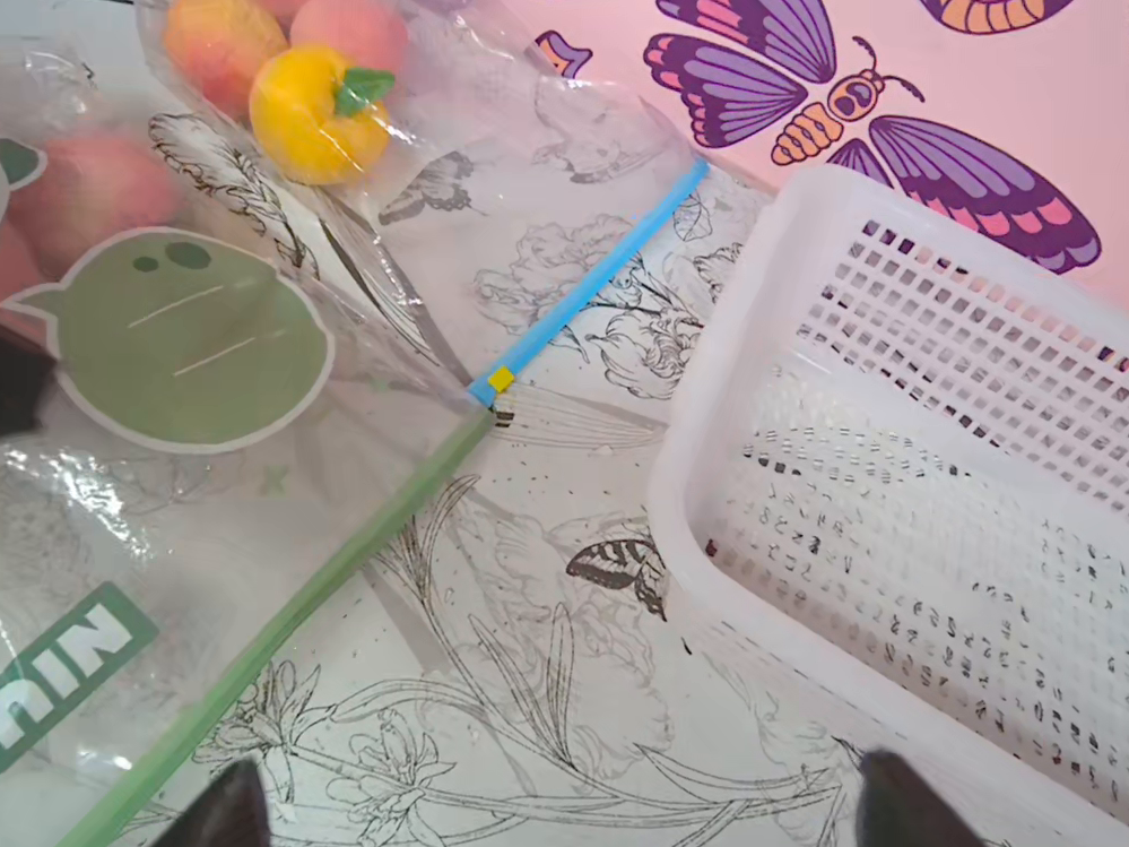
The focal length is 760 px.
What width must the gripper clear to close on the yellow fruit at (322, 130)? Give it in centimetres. 7.3 centimeters
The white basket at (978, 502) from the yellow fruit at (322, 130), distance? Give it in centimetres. 41.7 centimeters
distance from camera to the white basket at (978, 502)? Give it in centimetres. 44.1 centimeters
